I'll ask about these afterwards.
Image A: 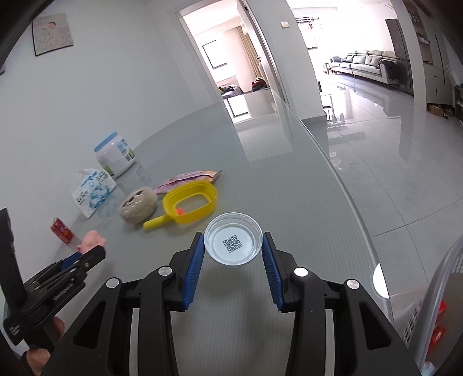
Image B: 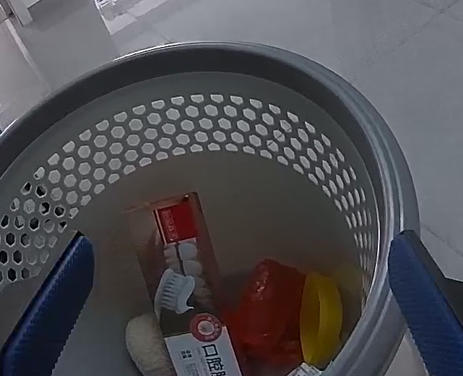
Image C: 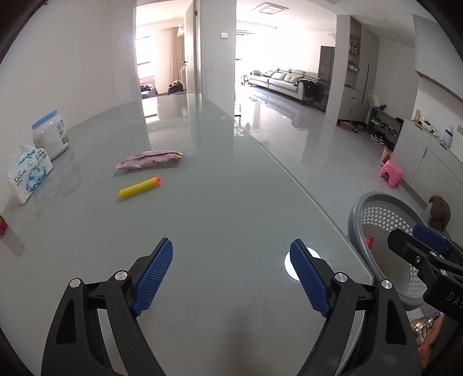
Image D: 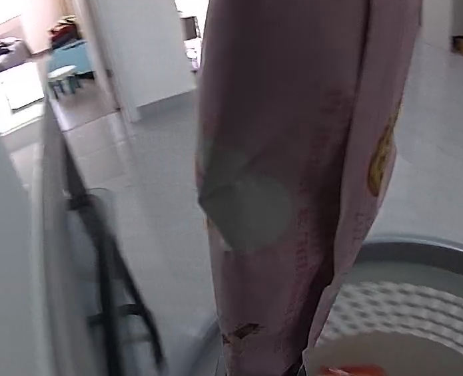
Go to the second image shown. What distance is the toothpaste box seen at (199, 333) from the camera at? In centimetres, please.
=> 33
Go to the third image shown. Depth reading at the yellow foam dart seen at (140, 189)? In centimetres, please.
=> 25
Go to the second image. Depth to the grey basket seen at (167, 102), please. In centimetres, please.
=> 30
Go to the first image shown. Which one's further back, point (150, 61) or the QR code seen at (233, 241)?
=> point (150, 61)
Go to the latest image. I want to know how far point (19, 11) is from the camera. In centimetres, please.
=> 493
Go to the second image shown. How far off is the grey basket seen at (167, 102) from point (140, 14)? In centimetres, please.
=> 168
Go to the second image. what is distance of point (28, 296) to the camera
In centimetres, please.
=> 9
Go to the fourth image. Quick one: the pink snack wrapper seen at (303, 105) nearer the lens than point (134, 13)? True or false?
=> true
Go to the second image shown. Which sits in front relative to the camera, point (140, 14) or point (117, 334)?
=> point (117, 334)
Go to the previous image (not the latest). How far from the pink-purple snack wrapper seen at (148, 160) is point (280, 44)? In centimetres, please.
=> 635
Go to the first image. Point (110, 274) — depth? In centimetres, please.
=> 21
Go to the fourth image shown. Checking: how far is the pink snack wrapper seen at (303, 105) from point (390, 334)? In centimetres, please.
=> 28
